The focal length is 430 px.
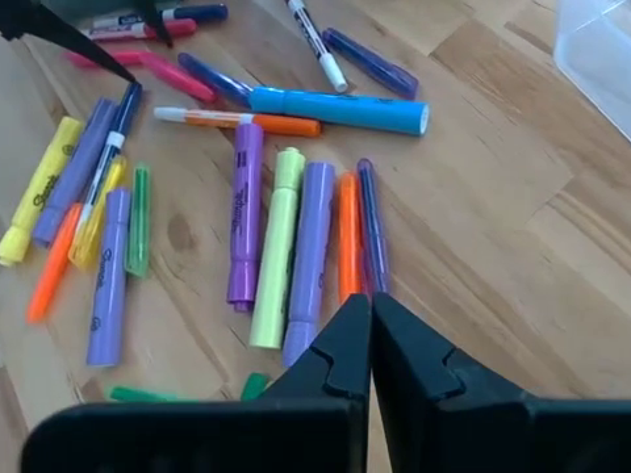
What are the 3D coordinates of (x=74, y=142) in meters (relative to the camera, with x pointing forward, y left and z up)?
(0.336, 0.186, 0.073)

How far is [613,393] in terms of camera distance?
184mm

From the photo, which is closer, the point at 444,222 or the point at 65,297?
the point at 444,222

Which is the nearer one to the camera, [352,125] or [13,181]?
[352,125]

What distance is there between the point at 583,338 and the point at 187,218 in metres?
0.24

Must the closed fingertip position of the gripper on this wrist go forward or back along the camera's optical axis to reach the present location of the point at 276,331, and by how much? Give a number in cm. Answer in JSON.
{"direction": "forward", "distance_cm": 12.1}

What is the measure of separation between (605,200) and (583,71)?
0.08 meters

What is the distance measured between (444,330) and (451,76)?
0.504ft

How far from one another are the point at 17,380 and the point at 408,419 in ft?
1.05

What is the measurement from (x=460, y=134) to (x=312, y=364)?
21.2 centimetres

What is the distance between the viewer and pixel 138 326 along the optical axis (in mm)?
276

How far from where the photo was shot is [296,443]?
0.04 metres

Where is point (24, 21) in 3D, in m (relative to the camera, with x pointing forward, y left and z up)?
(0.254, 0.170, 0.125)

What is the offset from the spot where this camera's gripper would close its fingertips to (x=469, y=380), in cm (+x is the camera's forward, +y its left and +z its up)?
(-4.7, -0.8, -0.3)

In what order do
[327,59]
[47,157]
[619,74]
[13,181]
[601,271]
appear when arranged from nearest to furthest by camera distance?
[601,271], [619,74], [327,59], [47,157], [13,181]

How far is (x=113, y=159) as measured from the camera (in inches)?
12.70

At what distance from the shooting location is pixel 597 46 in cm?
23.3

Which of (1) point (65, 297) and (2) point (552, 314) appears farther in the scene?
(1) point (65, 297)

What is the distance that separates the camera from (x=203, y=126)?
313 millimetres

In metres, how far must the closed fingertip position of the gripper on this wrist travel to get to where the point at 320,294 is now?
0.13

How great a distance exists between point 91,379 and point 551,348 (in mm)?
269

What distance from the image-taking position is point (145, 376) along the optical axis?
26.3cm

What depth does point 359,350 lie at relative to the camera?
7.3cm

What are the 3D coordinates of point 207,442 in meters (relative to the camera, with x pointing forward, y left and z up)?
(0.036, 0.009, -0.017)

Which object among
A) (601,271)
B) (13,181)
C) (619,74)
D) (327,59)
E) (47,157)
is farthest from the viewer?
(13,181)

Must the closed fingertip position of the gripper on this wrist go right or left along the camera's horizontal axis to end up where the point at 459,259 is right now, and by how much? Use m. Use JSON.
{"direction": "right", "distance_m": 0.062}

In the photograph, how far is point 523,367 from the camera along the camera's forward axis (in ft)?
0.65
